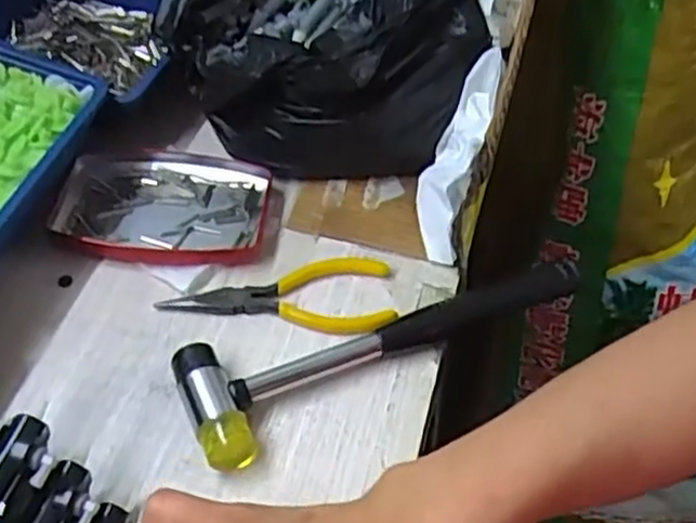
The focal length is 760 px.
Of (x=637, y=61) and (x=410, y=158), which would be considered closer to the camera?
(x=410, y=158)

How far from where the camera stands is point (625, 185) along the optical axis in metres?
0.598

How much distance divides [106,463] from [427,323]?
0.571ft

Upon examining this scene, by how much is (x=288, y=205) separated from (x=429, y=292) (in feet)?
0.352

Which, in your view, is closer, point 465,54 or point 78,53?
point 465,54

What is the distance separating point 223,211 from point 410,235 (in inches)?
4.54

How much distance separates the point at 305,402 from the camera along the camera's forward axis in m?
0.383

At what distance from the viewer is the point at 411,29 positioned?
45.1 centimetres

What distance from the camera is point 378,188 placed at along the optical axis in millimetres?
483

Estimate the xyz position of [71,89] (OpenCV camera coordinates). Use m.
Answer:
(-0.161, -0.100, 0.444)

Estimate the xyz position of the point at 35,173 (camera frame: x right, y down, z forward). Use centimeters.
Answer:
(-17.4, -4.9, 42.4)

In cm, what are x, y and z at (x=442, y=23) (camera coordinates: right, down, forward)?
(5.9, -14.8, 47.0)

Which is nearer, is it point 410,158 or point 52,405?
point 52,405

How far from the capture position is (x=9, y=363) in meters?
0.390

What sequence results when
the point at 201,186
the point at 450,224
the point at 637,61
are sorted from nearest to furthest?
the point at 450,224
the point at 201,186
the point at 637,61

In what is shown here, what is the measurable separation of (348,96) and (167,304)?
6.12 inches

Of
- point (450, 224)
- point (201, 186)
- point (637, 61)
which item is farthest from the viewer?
point (637, 61)

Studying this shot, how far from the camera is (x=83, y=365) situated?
0.393 m

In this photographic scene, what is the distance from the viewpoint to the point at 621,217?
2.004 ft

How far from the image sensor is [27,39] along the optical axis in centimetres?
52.2

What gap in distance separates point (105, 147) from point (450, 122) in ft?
0.725

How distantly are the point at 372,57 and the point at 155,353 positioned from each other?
0.658ft

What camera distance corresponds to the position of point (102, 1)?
544mm
